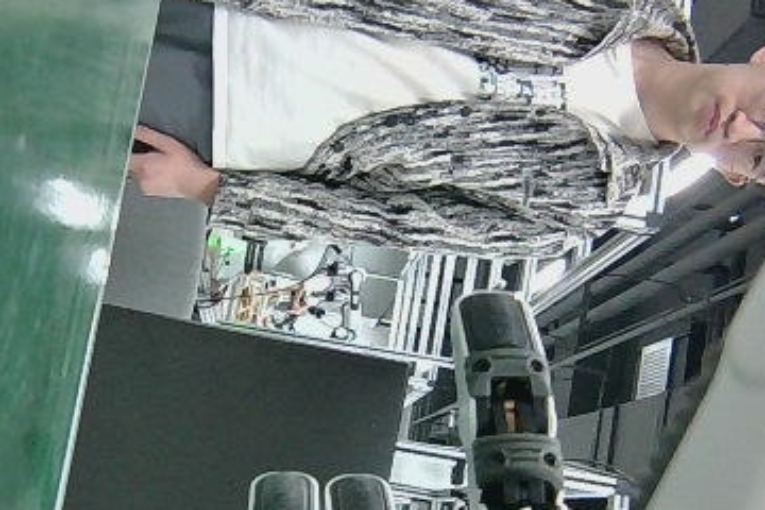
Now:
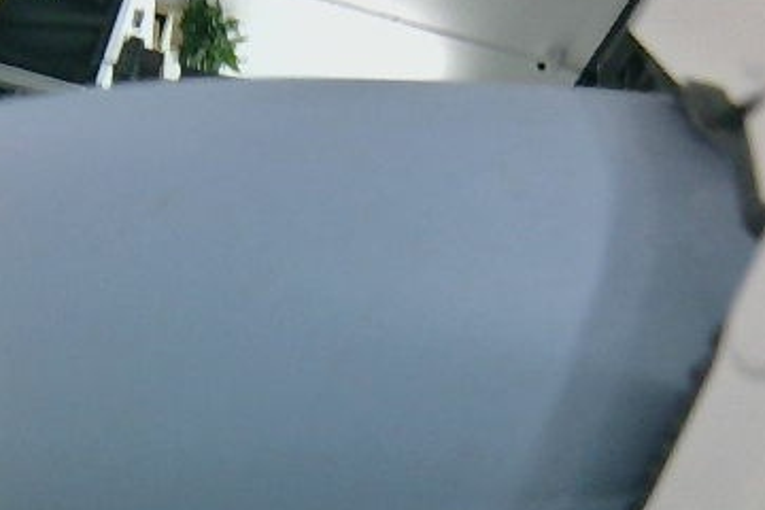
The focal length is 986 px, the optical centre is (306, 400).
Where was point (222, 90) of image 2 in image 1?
out of view
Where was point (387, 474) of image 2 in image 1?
out of view
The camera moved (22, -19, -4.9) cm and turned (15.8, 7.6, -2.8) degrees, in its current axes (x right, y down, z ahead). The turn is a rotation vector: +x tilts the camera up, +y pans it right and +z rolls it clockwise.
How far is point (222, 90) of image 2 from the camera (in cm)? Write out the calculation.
Match in image 1: out of view, so can't triangulate
Estimated depth ≈ 11.5 cm
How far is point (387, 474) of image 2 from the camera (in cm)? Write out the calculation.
Match in image 1: out of view, so can't triangulate
Estimated depth ≈ 11.6 cm
